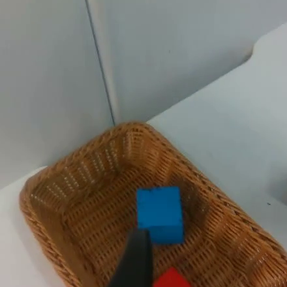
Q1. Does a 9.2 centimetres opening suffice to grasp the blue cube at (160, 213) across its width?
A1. yes

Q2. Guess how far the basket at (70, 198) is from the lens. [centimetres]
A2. about 53 centimetres

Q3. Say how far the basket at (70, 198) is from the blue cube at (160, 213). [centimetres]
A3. about 14 centimetres

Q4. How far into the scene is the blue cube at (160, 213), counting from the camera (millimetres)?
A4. about 448 millimetres

